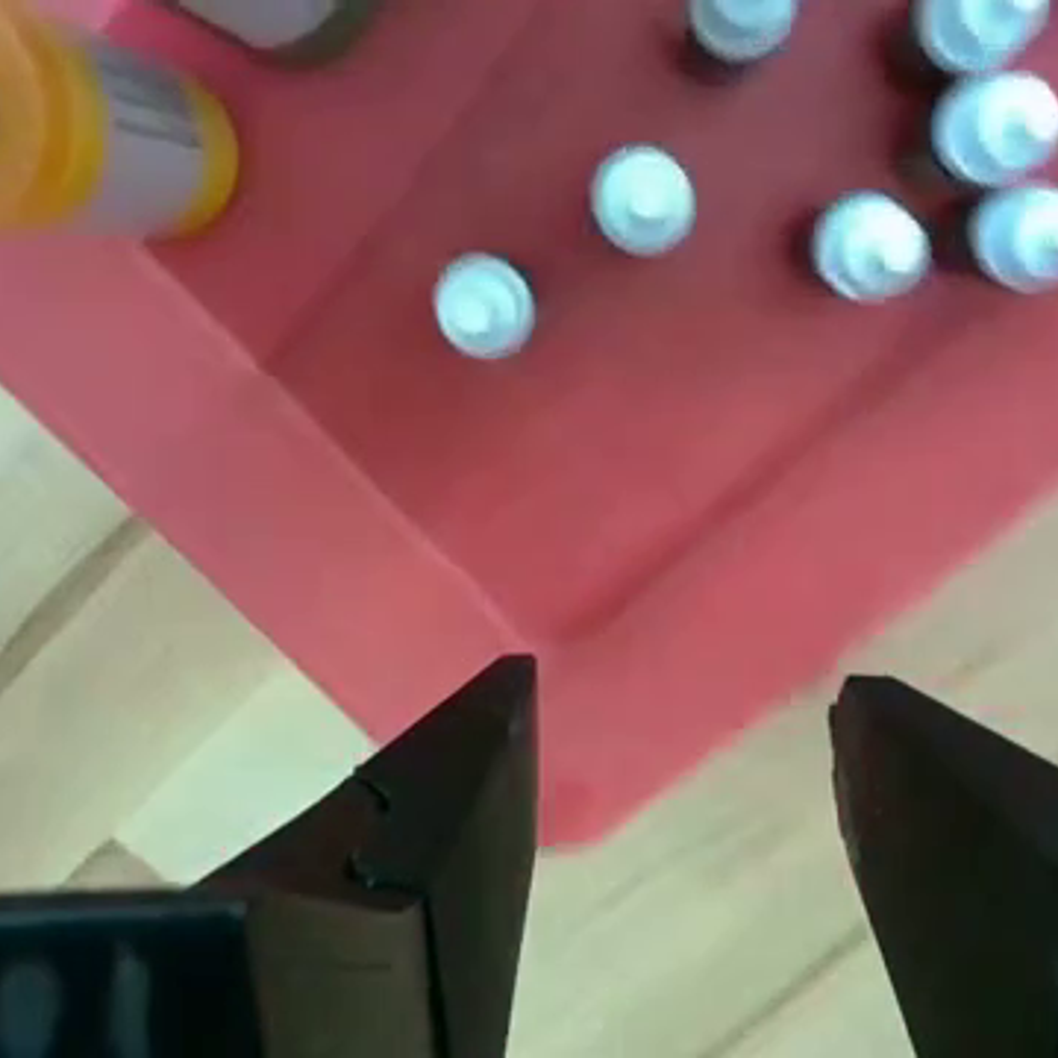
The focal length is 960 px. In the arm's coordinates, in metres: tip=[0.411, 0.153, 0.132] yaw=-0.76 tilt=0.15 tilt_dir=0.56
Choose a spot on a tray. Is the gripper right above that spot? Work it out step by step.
Tray: at (633, 559)
Where the gripper would land: (637, 521)
Gap right in the picture ≈ 0.000 m
Gap up in the picture ≈ -0.010 m
Picture right, in the arm's axes = (cos(yaw), sin(yaw)) = (cos(-0.76), sin(-0.76)) = (0.725, -0.689)
Picture up, in the arm's axes = (-sin(yaw), cos(yaw)) = (0.689, 0.725)
Move = gap right × picture right + gap up × picture up = 0.000 × (0.725, -0.689) + (-0.010) × (0.689, 0.725) = (-0.007, -0.007) m
Target = tip + move = (0.411, 0.153) + (-0.007, -0.007) = (0.404, 0.146) m
Distance to move = √((-0.007)² + (-0.007)²) = 0.010 m
Lined up (within 0.02 m)? 0.010 < 0.02, so yes
